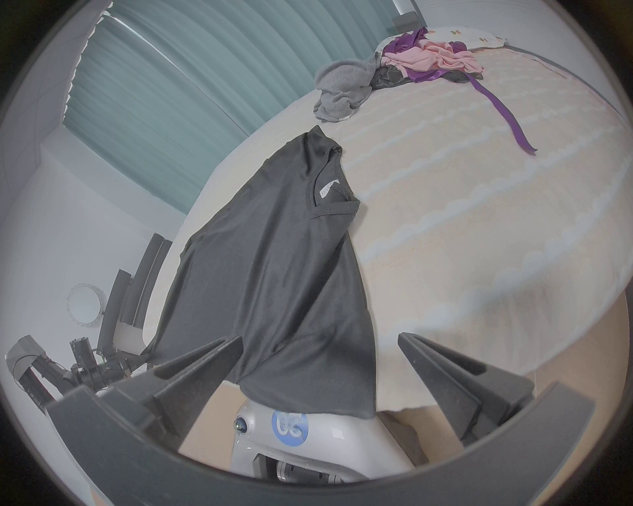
Pixel (334, 317) is at a depth of 142 mm.
Between pixel (392, 333) and pixel (263, 383), the one more in the foreground is pixel (392, 333).
Of pixel (276, 109) and pixel (304, 130), the more remote from the camera is pixel (276, 109).
